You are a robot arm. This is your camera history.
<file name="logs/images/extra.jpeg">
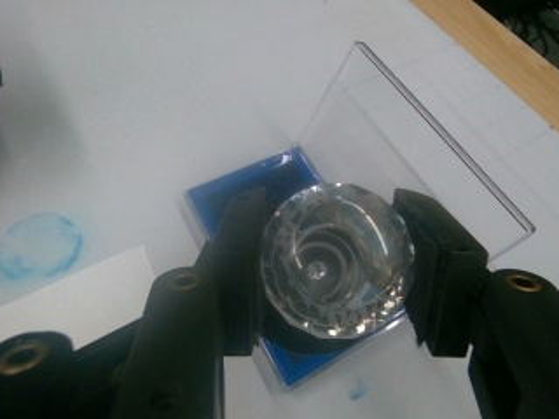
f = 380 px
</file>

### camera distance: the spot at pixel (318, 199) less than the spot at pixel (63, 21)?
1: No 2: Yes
2

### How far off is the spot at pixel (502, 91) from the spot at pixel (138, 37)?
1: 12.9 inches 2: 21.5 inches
1

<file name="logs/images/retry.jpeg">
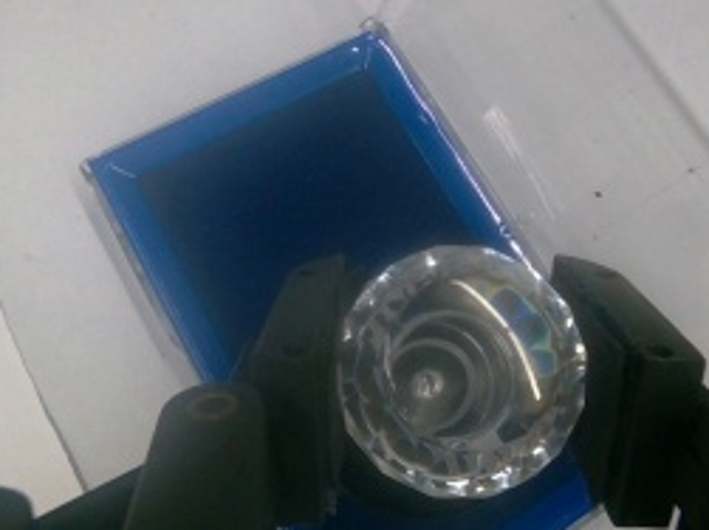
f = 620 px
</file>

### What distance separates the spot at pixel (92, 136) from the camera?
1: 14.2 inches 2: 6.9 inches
2

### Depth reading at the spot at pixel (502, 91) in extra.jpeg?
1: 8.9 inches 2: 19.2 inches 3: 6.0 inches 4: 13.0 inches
4

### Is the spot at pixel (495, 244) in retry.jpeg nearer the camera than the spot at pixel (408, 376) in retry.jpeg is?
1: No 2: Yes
1

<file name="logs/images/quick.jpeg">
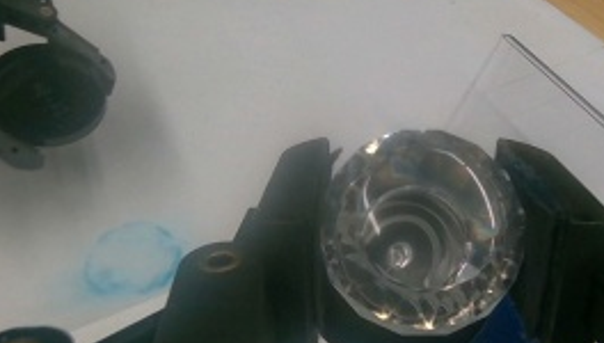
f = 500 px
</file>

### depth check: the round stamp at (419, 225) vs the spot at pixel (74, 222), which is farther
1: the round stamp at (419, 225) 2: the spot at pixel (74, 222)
2

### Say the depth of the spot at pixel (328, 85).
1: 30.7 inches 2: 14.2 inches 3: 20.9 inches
2

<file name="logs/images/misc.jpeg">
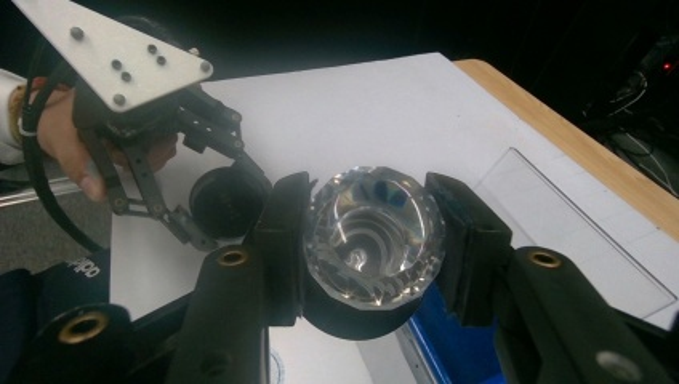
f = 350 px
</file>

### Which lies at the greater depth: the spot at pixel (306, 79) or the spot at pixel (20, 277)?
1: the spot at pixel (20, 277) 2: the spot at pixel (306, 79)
2

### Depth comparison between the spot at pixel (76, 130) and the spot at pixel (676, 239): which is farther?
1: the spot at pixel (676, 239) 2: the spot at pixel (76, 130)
1

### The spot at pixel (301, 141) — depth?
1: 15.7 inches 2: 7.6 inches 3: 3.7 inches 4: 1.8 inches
1

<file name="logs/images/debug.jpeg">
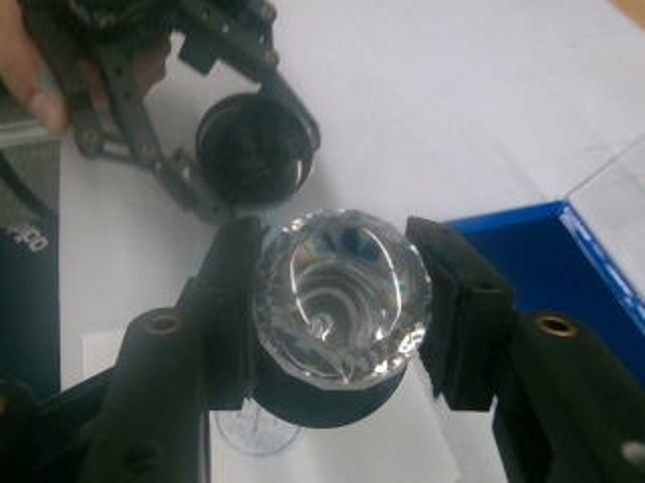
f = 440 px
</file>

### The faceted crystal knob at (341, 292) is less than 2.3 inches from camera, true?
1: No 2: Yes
1

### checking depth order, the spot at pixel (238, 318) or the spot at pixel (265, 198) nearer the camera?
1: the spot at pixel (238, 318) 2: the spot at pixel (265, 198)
1

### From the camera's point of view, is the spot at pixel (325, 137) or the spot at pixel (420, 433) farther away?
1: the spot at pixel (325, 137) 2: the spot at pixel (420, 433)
1

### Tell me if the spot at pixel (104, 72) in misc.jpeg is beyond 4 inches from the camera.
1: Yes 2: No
1

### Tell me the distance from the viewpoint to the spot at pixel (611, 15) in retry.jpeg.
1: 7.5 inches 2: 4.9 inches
1

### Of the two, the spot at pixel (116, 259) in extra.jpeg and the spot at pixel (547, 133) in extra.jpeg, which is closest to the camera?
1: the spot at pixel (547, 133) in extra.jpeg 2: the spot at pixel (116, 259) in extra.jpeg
2

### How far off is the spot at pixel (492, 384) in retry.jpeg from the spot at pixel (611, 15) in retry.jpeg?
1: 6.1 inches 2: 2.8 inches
1

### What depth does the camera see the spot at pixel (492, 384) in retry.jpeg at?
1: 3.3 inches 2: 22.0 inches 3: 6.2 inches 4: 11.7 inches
1

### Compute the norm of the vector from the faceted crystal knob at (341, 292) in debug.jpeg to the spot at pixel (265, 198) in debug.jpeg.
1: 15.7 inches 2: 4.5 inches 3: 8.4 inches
2

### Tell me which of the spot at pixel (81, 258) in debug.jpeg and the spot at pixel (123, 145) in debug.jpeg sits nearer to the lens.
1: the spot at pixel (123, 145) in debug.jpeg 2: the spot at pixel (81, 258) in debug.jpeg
1

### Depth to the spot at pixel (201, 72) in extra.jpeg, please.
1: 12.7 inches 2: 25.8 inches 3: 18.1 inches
1

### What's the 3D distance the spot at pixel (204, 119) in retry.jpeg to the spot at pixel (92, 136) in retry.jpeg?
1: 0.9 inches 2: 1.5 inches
2

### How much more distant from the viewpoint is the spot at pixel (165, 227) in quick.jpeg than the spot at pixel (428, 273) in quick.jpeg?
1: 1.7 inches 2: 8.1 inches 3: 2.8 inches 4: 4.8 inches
2

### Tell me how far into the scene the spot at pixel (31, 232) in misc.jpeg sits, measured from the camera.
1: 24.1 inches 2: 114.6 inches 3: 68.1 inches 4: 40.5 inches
4

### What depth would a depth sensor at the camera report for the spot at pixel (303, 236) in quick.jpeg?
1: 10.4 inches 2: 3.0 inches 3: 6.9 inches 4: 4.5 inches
2

